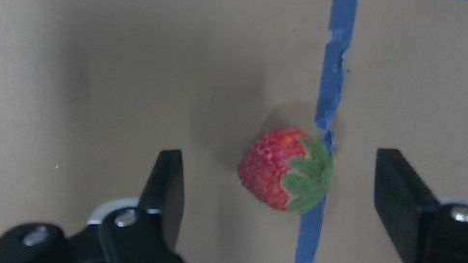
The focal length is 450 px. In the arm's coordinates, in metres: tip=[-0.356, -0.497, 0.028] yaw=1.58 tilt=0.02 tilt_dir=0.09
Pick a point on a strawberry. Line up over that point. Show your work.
Strawberry: at (284, 169)
Going straight down, the gripper lands at: (279, 174)
Offset right in the picture ≈ 0.002 m
Offset up in the picture ≈ 0.001 m
Picture right, in the arm's axes = (cos(yaw), sin(yaw)) = (cos(1.58), sin(1.58)) = (-0.009, 1.000)
Picture up, in the arm's axes = (-sin(yaw), cos(yaw)) = (-1.000, -0.009)
Move = offset right * picture right + offset up * picture up = 0.002 * (-0.009, 1.000) + 0.001 * (-1.000, -0.009) = (-0.001, 0.002) m
Goal = tip + move = (-0.356, -0.497) + (-0.001, 0.002) = (-0.357, -0.495) m
Distance to move = sqrt((-0.001)^2 + 0.002^2) = 0.002 m
Lined up before the move (within 0.02 m)? 0.002 < 0.02, so yes
